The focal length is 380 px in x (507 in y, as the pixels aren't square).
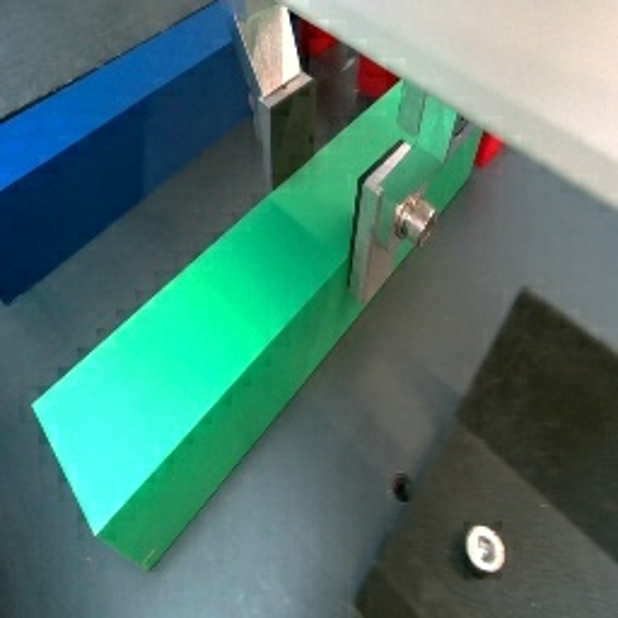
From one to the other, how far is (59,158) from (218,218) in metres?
0.071

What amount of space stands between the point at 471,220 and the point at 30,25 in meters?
0.275

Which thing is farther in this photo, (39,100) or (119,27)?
(119,27)

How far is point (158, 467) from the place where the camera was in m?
0.104

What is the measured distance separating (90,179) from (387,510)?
16.7cm

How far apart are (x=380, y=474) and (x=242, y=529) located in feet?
0.159

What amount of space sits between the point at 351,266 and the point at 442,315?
49 mm

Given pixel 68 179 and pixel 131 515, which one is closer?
pixel 131 515

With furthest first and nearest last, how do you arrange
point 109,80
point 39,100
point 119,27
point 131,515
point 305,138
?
1. point 119,27
2. point 39,100
3. point 109,80
4. point 305,138
5. point 131,515

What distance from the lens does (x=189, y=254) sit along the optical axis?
7.13 inches

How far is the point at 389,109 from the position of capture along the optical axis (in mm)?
182

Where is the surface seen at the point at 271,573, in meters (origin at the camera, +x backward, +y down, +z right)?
(-0.117, 0.061, -0.009)

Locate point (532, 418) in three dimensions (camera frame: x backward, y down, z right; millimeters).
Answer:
(-119, 26, 73)

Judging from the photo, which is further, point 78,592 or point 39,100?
point 39,100

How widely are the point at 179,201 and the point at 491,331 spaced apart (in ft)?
0.516

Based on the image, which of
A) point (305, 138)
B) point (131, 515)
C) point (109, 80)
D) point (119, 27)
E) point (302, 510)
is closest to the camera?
point (131, 515)

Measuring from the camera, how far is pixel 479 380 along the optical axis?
0.127 meters

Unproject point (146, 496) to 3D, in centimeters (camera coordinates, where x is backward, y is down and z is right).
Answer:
(-10.6, 3.9, -4.4)

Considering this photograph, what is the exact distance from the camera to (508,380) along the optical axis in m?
0.122

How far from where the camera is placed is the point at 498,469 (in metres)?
0.123

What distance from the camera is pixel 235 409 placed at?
0.124m

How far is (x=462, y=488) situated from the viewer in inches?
4.77

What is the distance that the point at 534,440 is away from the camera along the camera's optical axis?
0.391 feet
